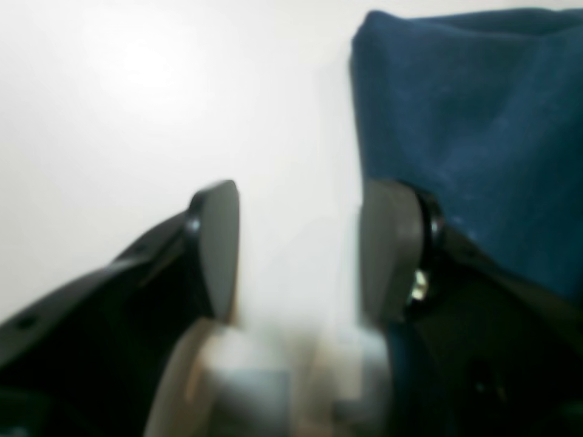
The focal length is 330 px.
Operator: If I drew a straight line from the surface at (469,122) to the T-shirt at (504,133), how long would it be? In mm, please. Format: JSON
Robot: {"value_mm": 14}
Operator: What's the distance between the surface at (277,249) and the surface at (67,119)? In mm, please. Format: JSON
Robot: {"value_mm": 79}
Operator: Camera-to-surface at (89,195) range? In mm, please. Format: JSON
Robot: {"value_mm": 108}
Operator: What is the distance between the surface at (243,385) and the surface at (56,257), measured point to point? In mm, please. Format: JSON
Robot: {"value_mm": 77}
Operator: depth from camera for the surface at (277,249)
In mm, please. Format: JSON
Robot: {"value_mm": 121}
